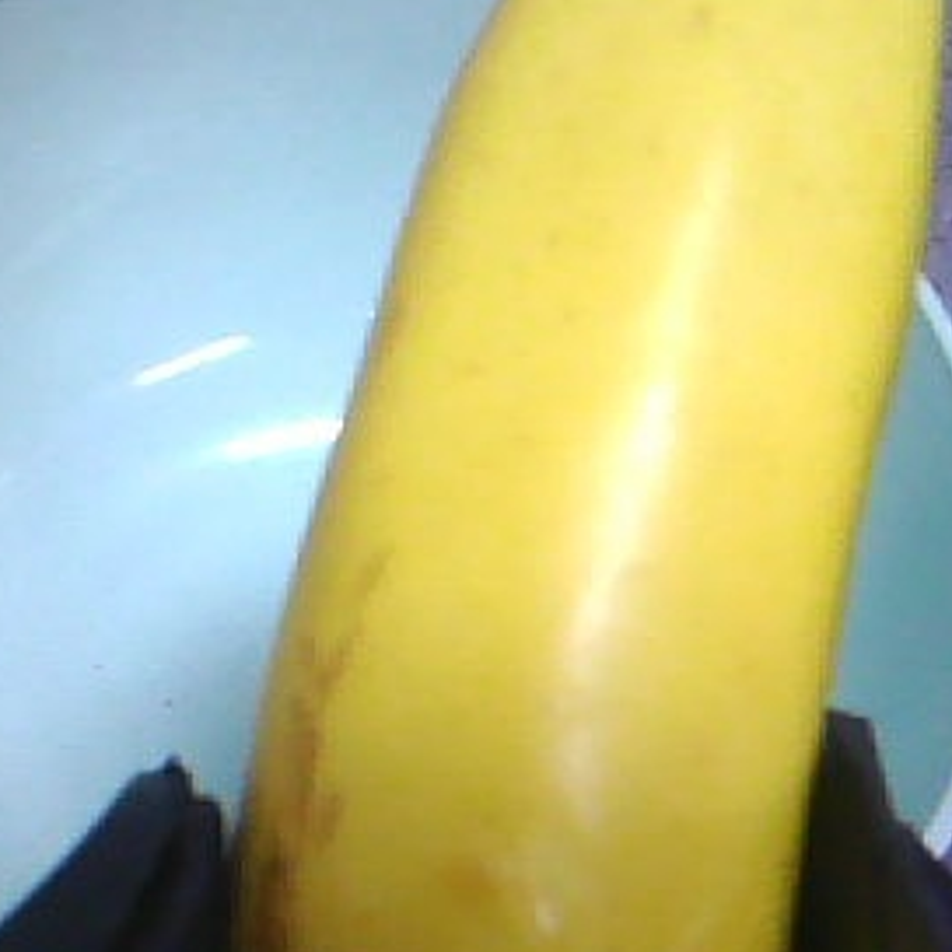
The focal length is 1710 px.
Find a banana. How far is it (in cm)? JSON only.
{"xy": [540, 729], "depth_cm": 10.0}
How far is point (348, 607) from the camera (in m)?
0.106
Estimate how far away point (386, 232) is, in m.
0.326
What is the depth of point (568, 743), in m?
0.100
